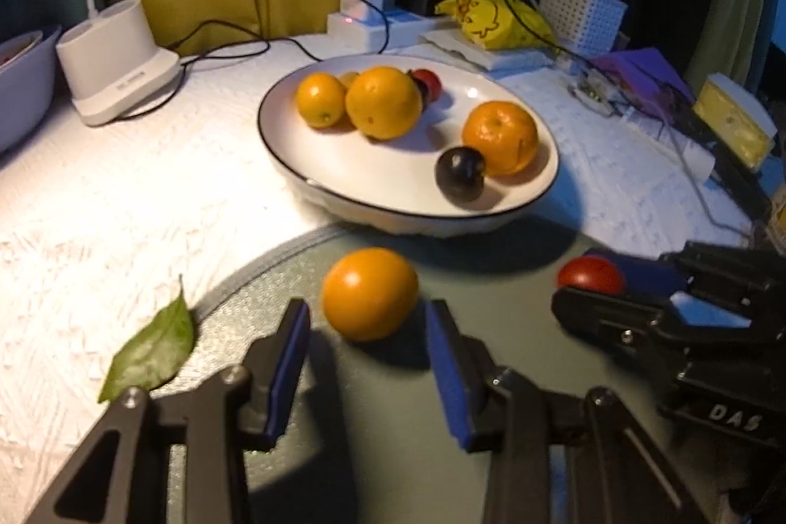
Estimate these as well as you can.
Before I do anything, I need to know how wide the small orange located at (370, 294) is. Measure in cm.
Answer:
About 3.4cm across.
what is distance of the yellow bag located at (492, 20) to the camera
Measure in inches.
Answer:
Approximately 11.6in.
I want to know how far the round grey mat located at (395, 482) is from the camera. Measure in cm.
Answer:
About 9.5cm.
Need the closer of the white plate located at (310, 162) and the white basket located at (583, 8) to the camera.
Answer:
It looks like the white plate is nearer.
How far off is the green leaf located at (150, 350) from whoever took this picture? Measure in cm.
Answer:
About 11.4cm.
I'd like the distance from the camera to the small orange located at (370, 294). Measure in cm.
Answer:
About 10.8cm.
